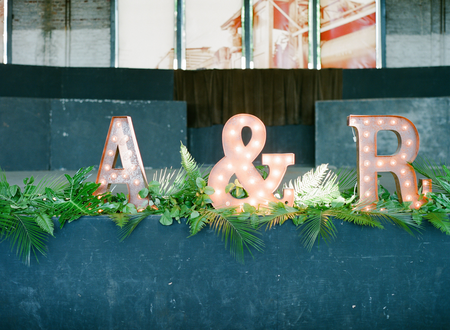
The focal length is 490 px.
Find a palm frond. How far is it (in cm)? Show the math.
Position in the image: (234, 231)
Opposite edges: (209, 209), (262, 250)
Size in the image = √((262 - 209)² + (250 - 209)²) = 67 px
True size ≈ 37.2 cm
Depth = focal length · true size / size in the image = 490 · 37.2 / 67 = 272.1 cm
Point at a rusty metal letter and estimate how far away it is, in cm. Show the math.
Position in the image: (245, 166)
Opposite edges: (236, 115), (256, 204)
Size in the image = √((256 - 236)² + (204 - 115)²) = 91 px
True size ≈ 52.5 cm
Depth = focal length · true size / size in the image = 490 · 52.5 / 91 = 282.7 cm
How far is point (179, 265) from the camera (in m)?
2.73
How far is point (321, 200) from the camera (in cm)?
286.2
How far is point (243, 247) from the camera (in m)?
2.73
